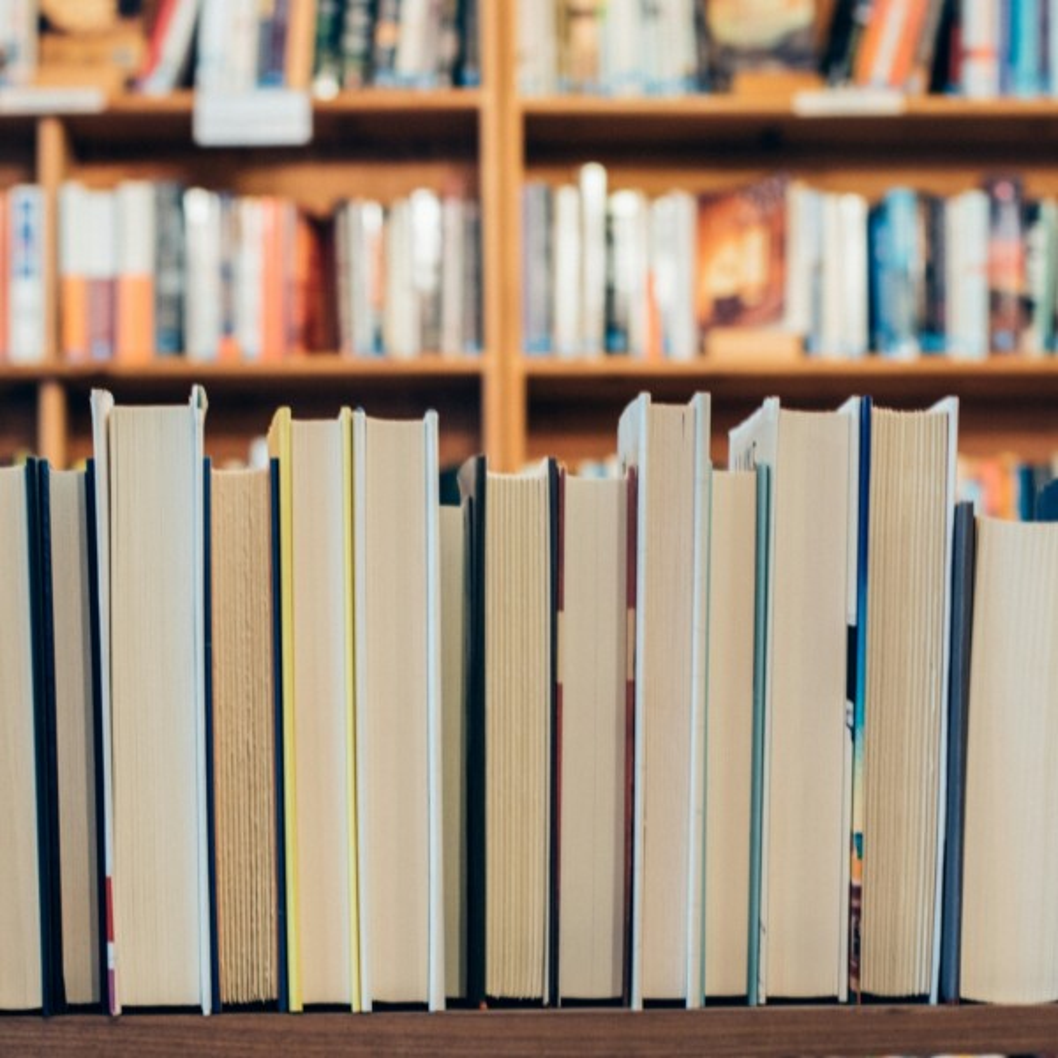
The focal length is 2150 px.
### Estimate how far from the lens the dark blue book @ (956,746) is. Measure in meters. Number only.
0.855

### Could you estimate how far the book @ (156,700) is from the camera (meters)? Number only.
0.842

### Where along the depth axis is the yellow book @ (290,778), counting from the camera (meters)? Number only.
0.846

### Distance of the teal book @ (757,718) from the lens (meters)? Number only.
0.858

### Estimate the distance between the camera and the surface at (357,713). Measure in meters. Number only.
0.849

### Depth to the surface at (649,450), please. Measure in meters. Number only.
0.843

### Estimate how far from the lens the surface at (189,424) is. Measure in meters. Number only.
0.836

